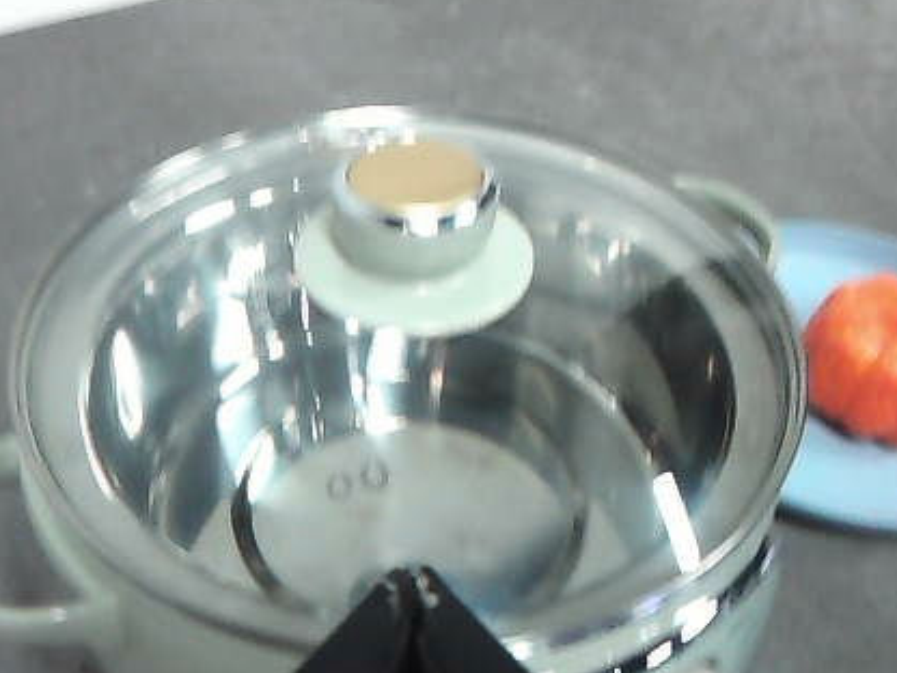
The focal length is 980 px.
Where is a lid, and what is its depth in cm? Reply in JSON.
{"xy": [555, 413], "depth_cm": 42.1}
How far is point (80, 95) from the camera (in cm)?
66.6
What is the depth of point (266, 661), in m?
0.24
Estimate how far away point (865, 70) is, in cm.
69.7
